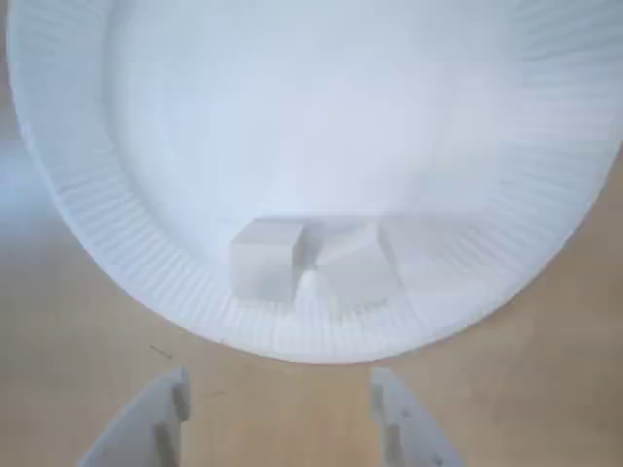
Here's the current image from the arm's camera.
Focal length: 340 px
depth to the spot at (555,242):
4.3 inches
